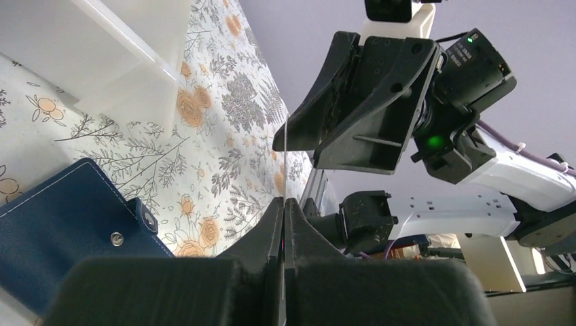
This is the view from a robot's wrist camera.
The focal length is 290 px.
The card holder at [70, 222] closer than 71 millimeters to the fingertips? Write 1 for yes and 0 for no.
0
